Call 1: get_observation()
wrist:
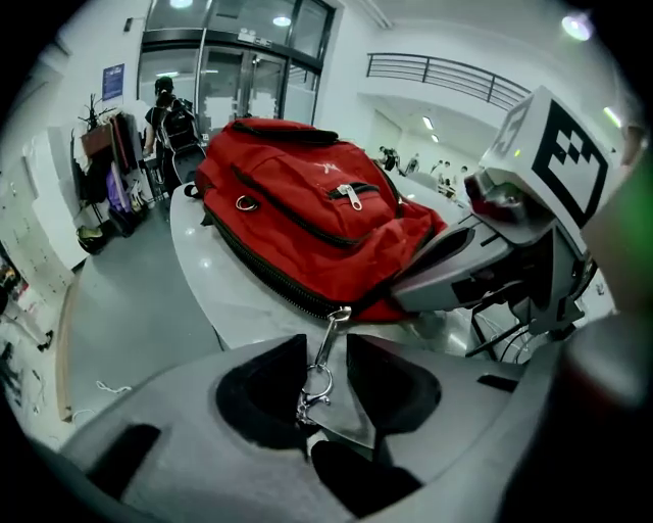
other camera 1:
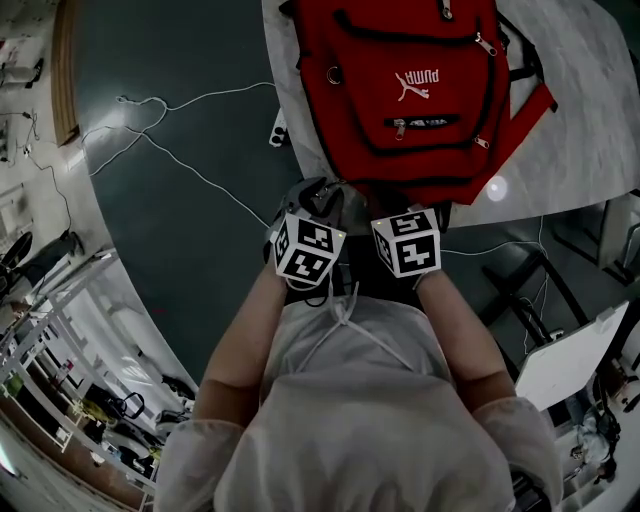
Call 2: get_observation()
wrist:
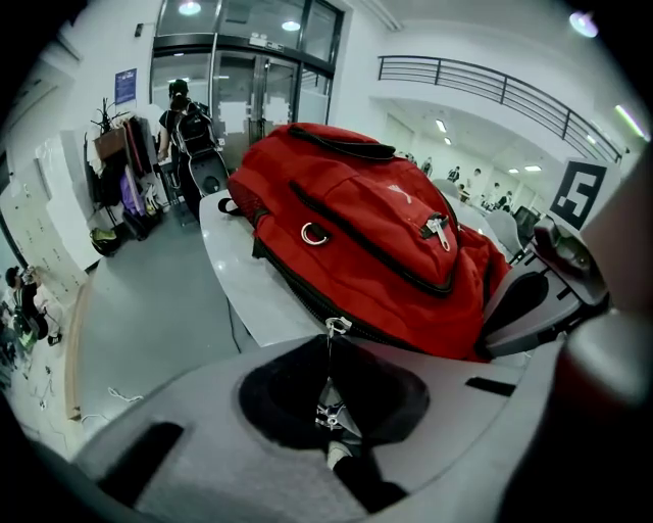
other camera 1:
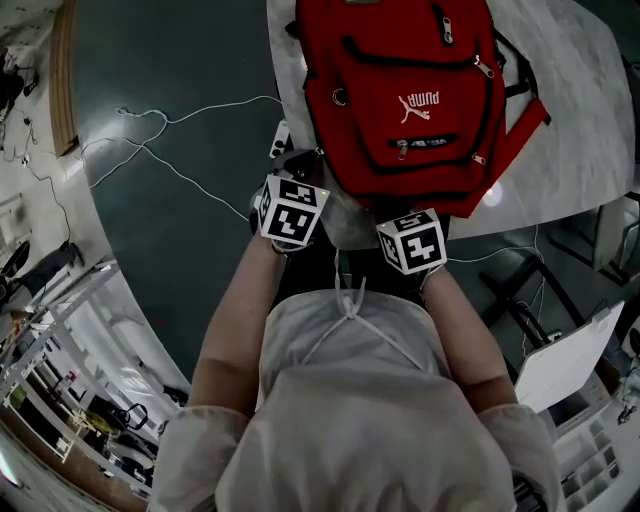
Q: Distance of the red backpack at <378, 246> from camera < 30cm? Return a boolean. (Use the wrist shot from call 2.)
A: True
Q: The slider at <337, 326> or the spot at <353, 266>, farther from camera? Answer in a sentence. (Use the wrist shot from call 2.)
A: The spot at <353, 266> is further away.
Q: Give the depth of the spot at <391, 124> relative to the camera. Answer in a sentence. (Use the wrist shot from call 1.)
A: I'd say 449.5cm.
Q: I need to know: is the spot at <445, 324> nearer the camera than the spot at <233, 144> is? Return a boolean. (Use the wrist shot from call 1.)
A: True
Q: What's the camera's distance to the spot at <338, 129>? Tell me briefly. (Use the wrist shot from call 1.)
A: Approximately 325.8cm.
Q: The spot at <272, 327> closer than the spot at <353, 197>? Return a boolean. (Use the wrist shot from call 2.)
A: True
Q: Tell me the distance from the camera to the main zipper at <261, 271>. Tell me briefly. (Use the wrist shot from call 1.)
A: Roughly 13.5cm from the viewpoint.
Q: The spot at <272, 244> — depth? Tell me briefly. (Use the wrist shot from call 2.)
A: About 14.9cm from the camera.
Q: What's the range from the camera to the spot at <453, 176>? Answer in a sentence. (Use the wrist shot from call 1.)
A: I'd estimate 474.2cm.
